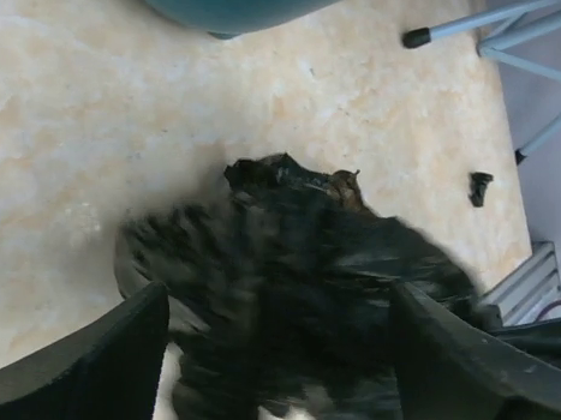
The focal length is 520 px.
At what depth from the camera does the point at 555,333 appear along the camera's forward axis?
0.187 metres

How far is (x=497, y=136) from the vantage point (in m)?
0.705

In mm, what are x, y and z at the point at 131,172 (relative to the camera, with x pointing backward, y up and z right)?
(-347, 25, -100)

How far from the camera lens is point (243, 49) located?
1.374 feet

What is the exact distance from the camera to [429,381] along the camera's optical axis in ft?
0.354

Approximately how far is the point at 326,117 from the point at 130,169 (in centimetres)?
20.3

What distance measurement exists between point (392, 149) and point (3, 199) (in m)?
0.375

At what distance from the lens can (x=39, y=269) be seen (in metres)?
0.303

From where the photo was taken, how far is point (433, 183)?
1.939 ft

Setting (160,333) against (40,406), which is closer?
(40,406)

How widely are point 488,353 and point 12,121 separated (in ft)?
0.961

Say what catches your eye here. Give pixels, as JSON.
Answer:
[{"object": "blurred bag", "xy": [302, 265]}]

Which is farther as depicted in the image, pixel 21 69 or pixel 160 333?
pixel 21 69

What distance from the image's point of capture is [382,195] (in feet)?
1.730

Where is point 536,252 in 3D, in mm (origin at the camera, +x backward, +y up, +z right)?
(-766, -64, 379)

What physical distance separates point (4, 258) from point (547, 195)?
728 mm

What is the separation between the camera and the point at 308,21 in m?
0.472

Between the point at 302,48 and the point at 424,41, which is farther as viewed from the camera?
the point at 424,41
